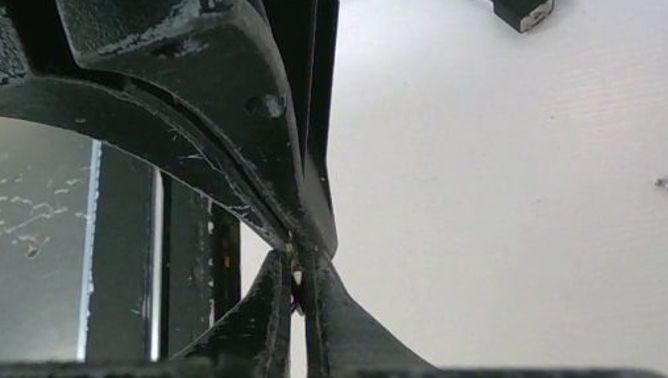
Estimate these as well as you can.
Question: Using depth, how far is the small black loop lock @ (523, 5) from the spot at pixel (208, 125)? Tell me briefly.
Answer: Looks like 39.1 cm.

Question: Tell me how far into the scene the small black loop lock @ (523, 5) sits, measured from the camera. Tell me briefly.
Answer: Maybe 44.1 cm.

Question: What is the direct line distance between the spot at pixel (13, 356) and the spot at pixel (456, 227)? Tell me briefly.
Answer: 39.7 cm

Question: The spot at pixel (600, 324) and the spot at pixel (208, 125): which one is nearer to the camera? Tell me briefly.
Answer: The nearer one is the spot at pixel (208, 125).

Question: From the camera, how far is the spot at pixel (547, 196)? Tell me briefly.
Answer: It's about 40.7 cm away.

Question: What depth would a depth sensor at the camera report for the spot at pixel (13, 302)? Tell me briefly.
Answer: It's roughly 50.3 cm from the lens.

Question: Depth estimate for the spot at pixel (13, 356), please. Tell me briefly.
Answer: It's about 48.3 cm away.

